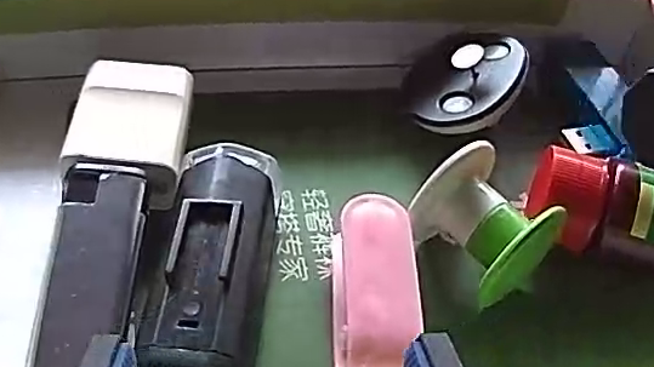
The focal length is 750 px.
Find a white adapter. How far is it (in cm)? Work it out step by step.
Pixel: (126, 121)
Edges: (72, 111), (189, 120)
Apparent span = √((189 - 72)² + (120 - 111)²) = 117 px
Real span ≈ 3.3 cm
Depth = focal length · real span / apparent span = 750 · 3.3 / 117 = 21.2 cm
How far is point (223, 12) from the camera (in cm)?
23.4
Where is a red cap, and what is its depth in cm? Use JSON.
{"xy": [566, 200], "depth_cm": 19.2}
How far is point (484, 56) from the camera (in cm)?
23.8
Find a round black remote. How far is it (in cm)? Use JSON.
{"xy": [467, 82], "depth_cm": 23.3}
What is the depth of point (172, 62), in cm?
24.0
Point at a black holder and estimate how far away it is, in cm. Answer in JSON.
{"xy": [212, 274], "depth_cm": 17.1}
